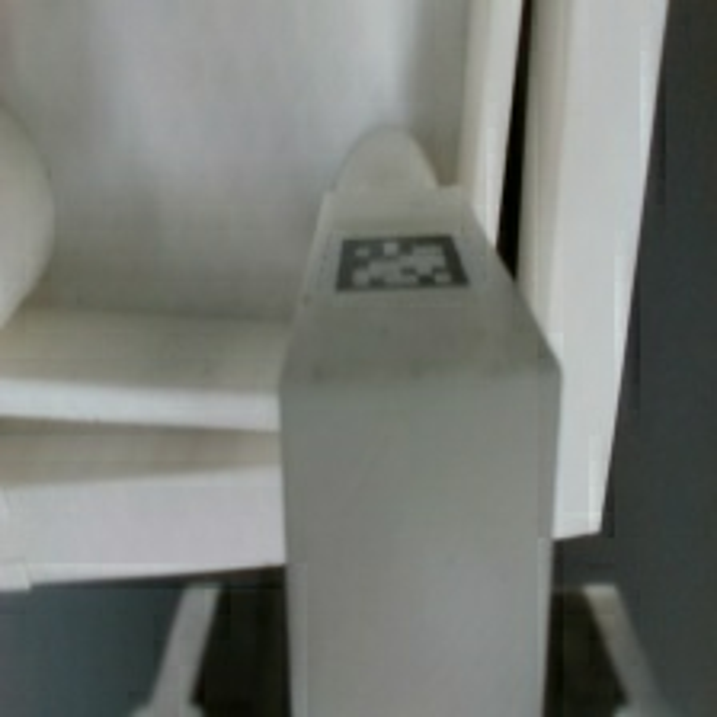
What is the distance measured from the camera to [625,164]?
11.7 cm

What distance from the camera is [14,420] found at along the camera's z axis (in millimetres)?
150

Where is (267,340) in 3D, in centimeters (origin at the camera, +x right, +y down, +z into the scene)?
(-2.9, -0.2, 15.4)

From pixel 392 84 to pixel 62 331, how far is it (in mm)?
105

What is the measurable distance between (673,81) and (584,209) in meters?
0.046

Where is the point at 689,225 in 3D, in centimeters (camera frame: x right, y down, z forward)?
(9.8, -2.1, 15.2)

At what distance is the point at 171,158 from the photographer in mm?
146

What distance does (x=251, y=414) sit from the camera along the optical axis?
138 millimetres

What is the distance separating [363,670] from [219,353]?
101mm

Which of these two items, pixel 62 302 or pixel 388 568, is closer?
pixel 388 568

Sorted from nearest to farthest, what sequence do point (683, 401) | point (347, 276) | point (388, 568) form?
point (388, 568) → point (347, 276) → point (683, 401)

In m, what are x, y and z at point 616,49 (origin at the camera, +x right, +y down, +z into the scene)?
(0.055, -0.037, 0.111)

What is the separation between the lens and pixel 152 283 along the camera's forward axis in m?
0.157

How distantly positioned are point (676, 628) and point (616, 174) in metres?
0.129

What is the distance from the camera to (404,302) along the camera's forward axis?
0.075 m

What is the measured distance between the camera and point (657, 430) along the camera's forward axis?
0.561 feet

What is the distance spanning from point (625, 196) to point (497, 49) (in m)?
0.036

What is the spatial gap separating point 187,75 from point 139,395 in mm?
51

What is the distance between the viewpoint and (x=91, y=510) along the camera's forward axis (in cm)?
14.8

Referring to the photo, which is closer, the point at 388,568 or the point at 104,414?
the point at 388,568

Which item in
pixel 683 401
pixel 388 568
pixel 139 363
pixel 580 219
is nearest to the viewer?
pixel 388 568

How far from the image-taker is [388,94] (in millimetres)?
140
